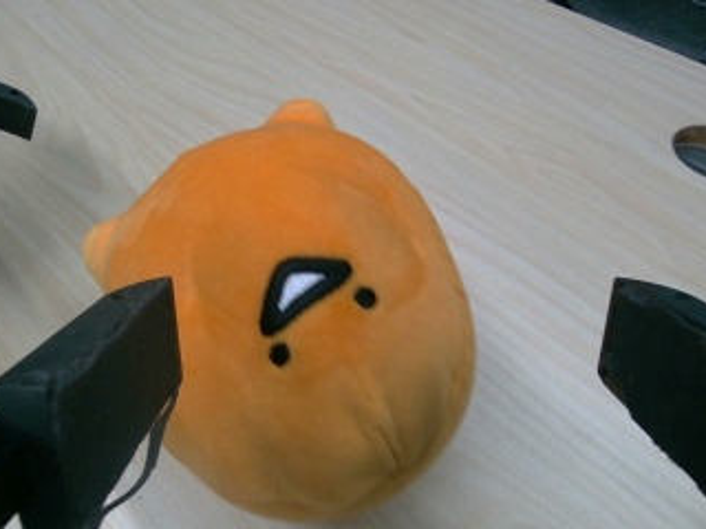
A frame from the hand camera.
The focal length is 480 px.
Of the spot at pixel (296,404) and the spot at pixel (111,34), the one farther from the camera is the spot at pixel (111,34).
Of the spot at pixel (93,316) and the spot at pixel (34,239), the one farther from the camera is the spot at pixel (34,239).
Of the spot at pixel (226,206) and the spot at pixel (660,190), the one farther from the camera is the spot at pixel (660,190).
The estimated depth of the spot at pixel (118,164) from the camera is twenty-nine centimetres.
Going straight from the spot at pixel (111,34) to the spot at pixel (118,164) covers fifteen centimetres.
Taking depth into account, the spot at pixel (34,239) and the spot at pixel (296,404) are twenty-two centimetres apart.
